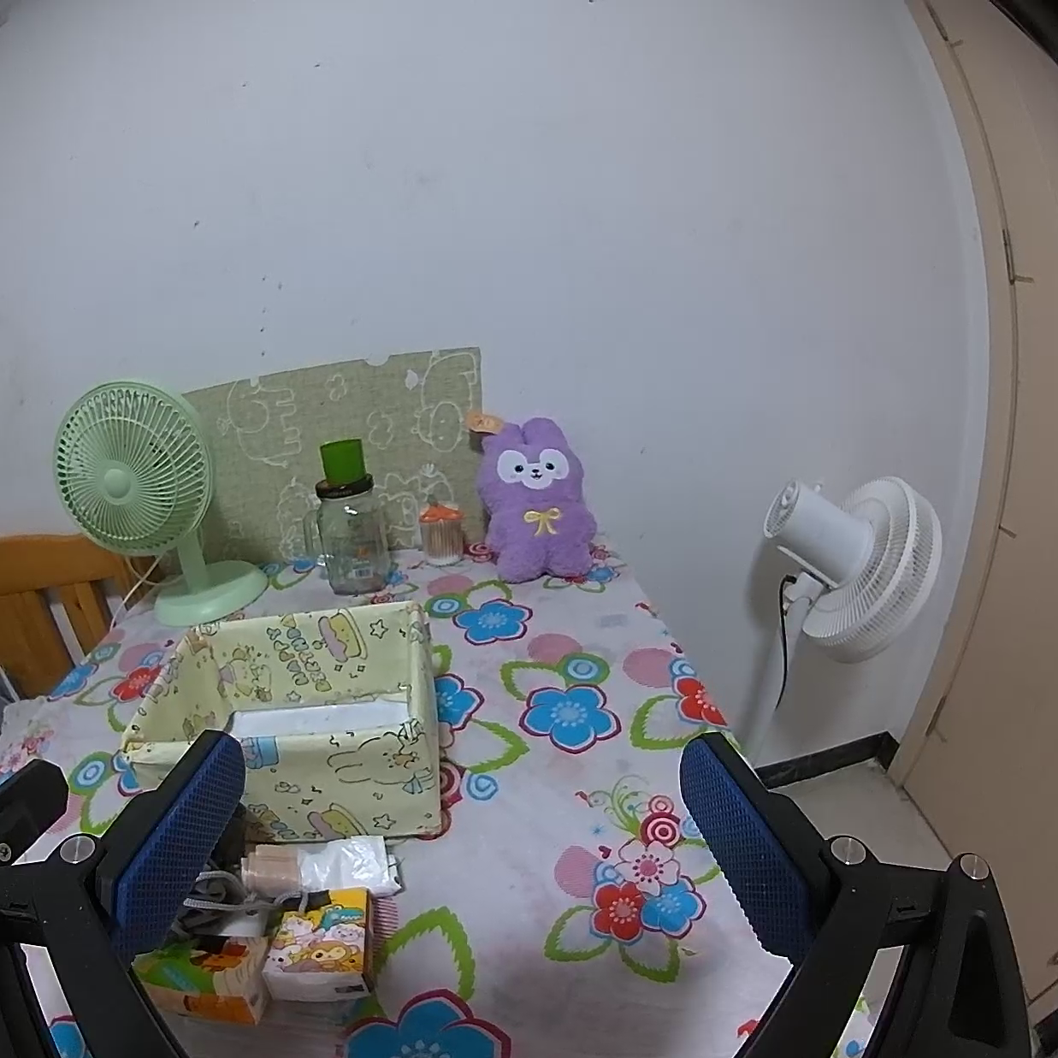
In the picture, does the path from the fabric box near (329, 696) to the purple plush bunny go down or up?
Up.
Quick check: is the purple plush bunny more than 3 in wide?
Yes.
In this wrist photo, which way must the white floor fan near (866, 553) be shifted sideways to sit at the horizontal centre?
Left.
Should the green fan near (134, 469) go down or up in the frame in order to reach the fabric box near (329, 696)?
Down.
